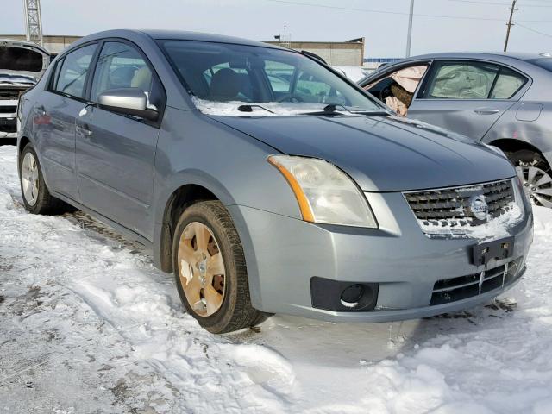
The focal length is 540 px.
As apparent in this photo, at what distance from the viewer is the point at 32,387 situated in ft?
7.65

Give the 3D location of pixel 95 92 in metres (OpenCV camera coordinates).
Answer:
(-1.32, -0.83, 3.97)

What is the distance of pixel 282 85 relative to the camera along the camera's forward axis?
3717 millimetres

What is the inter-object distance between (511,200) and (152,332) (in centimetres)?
200

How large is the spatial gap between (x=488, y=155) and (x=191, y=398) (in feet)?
6.48

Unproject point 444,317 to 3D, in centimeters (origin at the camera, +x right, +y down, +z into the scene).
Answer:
(95, 63, 308)

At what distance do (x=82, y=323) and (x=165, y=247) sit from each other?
1.96 ft

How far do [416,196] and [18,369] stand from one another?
1952 mm

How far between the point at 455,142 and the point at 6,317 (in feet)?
8.72

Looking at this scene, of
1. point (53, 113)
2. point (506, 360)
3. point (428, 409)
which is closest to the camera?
point (428, 409)

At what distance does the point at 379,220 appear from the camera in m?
2.34

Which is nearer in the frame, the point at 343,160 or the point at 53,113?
the point at 343,160

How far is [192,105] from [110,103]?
51 cm

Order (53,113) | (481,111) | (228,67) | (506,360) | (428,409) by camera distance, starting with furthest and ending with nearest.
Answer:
(481,111)
(53,113)
(228,67)
(506,360)
(428,409)

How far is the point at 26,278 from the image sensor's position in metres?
3.50

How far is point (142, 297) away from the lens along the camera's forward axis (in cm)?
320

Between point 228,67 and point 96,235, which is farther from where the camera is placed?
point 96,235

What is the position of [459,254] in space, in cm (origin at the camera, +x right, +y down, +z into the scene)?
(82, 21, 243)

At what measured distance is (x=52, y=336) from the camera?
2.75 meters

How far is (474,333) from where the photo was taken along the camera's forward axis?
2.86m

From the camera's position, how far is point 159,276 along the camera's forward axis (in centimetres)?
357

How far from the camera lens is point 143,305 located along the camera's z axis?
3.09 m

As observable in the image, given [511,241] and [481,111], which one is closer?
[511,241]
